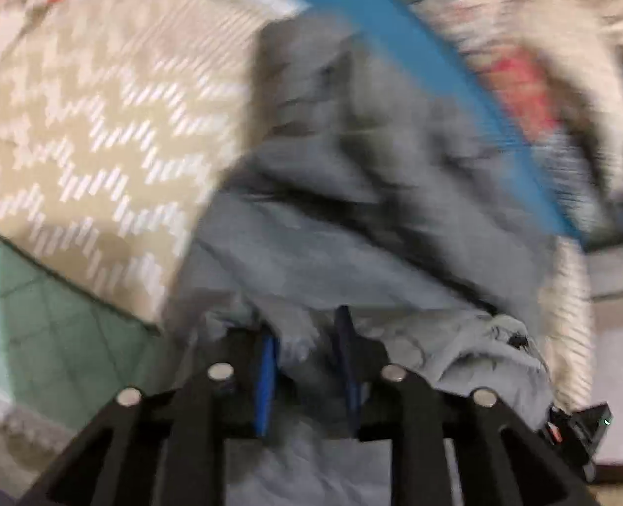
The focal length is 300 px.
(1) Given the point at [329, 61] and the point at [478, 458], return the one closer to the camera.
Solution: Of the point at [329, 61] and the point at [478, 458], the camera is closer to the point at [478, 458].
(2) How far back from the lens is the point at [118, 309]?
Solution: Relative to the camera, the point at [118, 309] sits at a depth of 121 mm.
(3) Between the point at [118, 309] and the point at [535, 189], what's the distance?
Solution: The point at [118, 309] and the point at [535, 189] are 676 mm apart.
